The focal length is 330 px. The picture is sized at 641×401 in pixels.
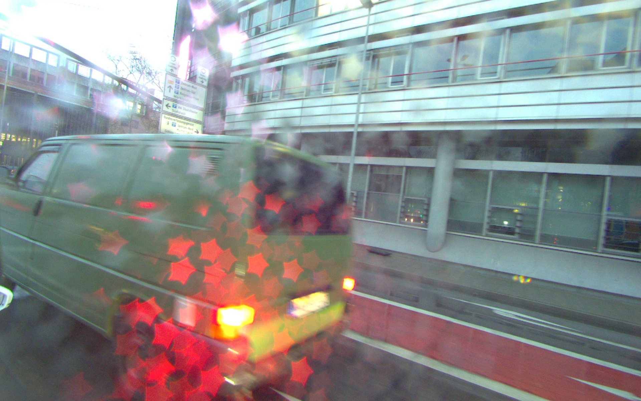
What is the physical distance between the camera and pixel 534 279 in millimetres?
9544

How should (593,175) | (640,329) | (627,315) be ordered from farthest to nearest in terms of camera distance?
(593,175)
(627,315)
(640,329)

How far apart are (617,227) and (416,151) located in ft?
28.3

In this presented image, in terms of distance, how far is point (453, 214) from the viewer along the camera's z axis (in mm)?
11772

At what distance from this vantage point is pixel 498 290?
8.14 metres

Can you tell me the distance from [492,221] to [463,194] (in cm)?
129

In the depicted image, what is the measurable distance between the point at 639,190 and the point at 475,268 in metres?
4.88

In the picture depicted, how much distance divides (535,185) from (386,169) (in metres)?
5.17

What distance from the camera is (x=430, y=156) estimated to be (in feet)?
40.2

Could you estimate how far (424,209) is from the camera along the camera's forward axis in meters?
12.5

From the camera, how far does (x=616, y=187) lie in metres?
9.64

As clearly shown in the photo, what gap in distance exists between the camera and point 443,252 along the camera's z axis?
11100 mm

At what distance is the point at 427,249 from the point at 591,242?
15.1 feet

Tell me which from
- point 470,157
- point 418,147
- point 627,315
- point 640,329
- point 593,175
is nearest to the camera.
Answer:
point 640,329

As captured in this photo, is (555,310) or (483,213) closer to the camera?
(555,310)

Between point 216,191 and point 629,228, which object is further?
point 629,228

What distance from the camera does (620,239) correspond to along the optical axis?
1304 cm

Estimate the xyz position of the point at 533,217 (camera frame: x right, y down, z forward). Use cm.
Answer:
(676, 23, 1049)

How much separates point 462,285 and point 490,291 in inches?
24.3

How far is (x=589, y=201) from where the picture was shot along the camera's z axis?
32.7 ft

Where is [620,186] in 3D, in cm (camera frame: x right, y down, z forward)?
(871, -65, 962)

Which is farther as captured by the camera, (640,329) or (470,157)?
(470,157)

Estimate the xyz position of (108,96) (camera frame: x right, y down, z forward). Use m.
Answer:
(-9.81, -5.01, 15.14)
